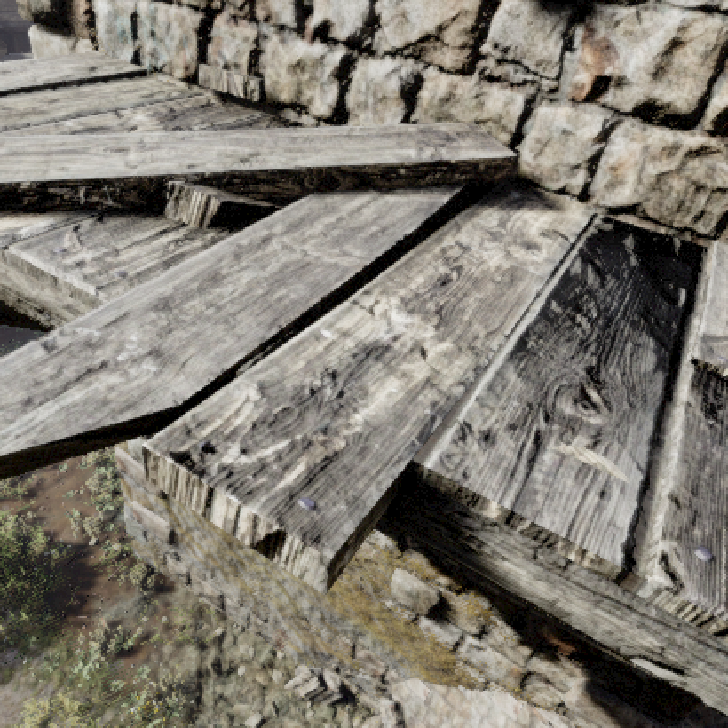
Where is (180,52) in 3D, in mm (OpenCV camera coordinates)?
(-1154, -1954, 3526)

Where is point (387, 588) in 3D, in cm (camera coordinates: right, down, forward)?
(21, 203, 517)

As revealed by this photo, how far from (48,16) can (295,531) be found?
4359mm

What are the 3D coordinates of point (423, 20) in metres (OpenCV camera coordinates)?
(0.29, -1.66, 2.74)

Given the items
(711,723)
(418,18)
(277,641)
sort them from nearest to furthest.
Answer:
(418,18), (711,723), (277,641)

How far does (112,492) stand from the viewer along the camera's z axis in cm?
876

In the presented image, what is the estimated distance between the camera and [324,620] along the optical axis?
6.03 metres

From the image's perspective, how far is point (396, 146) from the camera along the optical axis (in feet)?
8.18

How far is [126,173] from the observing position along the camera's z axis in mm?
2059

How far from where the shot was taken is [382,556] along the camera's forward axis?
195 inches

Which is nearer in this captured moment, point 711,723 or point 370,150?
point 370,150

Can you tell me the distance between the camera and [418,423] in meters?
1.37

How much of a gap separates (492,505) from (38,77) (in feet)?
11.7

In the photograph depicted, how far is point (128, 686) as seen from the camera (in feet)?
21.3

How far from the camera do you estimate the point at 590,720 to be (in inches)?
178

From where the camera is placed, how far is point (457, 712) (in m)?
5.29

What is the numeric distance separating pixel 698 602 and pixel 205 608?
7.24 m

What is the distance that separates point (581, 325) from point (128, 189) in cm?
167

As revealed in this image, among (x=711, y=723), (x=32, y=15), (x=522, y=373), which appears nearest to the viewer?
(x=522, y=373)

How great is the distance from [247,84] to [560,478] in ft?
9.84

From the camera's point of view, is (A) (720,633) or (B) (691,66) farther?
(B) (691,66)

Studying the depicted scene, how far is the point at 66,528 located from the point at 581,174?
830 centimetres

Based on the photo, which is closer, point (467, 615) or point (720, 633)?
point (720, 633)
